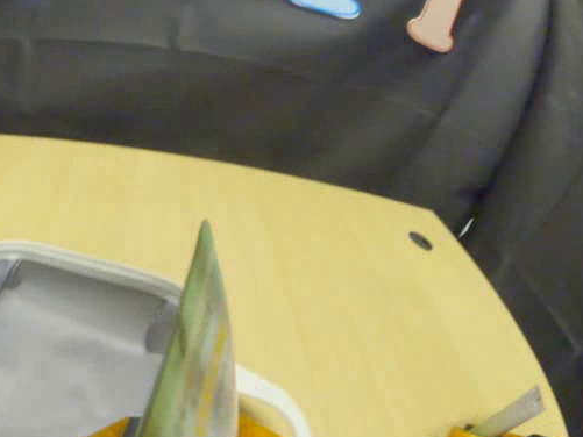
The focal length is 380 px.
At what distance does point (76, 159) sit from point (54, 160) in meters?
0.044

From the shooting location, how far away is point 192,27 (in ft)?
2.395

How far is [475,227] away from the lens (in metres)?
1.218

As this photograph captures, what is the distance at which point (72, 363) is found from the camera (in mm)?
266

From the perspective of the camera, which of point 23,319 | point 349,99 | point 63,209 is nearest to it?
point 23,319

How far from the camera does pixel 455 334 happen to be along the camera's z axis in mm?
565

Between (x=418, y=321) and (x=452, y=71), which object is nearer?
(x=418, y=321)

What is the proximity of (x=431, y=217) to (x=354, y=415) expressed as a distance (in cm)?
77.8

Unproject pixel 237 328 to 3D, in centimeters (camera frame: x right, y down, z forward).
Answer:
(-5.7, 14.0, 40.0)

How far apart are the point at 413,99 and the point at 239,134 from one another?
50.5 centimetres

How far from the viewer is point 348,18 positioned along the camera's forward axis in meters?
0.799

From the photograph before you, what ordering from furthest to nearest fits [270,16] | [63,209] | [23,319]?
[270,16]
[63,209]
[23,319]

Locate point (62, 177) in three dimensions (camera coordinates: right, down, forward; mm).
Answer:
(-379, -90, 540)

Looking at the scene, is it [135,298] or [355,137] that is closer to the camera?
[135,298]

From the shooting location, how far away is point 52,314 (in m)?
0.293

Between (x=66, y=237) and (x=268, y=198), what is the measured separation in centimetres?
39.7

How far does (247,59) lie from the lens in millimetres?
807

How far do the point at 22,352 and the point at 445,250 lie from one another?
86.2 cm

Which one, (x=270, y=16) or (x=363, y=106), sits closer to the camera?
(x=270, y=16)

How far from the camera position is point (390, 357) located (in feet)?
1.492

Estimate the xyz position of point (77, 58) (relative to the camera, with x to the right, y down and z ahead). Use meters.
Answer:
(-0.457, -0.445, 0.690)

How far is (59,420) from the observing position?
21.4 cm

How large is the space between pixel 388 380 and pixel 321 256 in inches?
10.03
